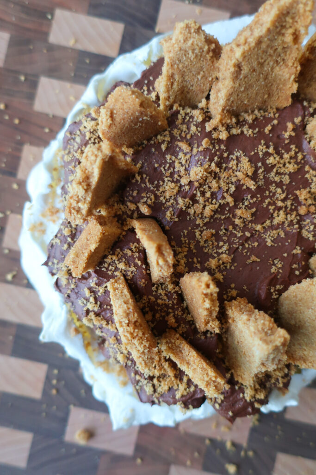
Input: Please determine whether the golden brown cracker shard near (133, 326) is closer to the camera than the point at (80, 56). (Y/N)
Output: Y
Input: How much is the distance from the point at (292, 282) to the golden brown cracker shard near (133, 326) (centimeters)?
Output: About 8.6 centimeters apart.
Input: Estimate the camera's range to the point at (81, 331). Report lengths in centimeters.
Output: About 26.8 centimeters.
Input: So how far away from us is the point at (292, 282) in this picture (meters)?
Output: It's roughly 0.223 meters from the lens.
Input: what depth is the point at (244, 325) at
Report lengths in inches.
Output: 8.0 inches or so.
